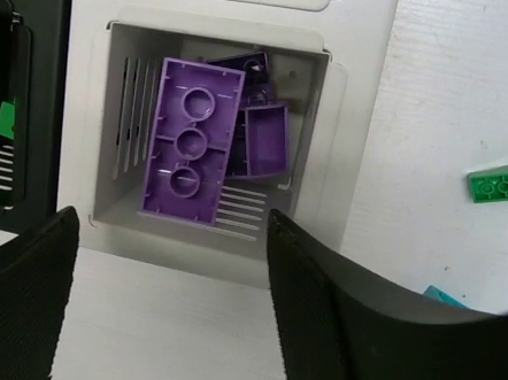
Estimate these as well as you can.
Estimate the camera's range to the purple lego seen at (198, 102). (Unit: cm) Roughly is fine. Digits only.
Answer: 18
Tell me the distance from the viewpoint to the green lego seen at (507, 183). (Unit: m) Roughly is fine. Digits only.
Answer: 0.24
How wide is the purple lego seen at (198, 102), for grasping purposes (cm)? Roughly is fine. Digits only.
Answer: 3
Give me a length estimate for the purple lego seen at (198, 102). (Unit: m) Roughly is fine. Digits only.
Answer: 0.06
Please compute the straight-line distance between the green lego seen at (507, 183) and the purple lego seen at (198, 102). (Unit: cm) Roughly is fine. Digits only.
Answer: 19
